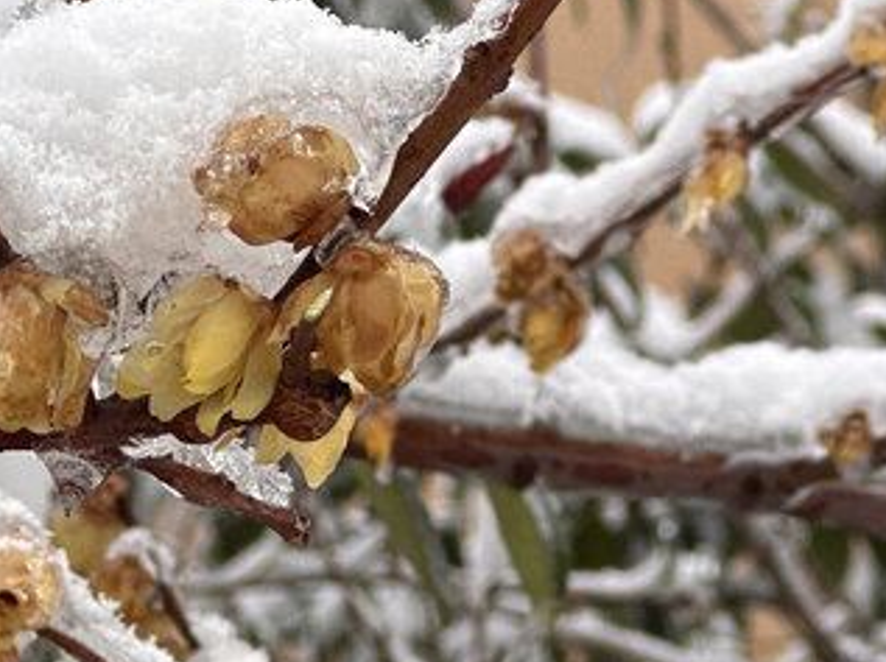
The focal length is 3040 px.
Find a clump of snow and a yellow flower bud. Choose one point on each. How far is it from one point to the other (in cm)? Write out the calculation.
Clump of snow: pixel (152, 124), depth ≈ 35.5 cm
Yellow flower bud: pixel (205, 353), depth ≈ 32.4 cm
Offset in the image plane ≈ 2.7 cm
Depth offset = 35.5 - 32.4 = 3.1 cm
Total distance = sqrt(offset in the image plane^2 + depth offset^2) = sqrt(2.7^2 + 3.1^2) = 4.1 cm
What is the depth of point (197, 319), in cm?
32.9
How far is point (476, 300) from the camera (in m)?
0.62
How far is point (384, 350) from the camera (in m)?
0.32
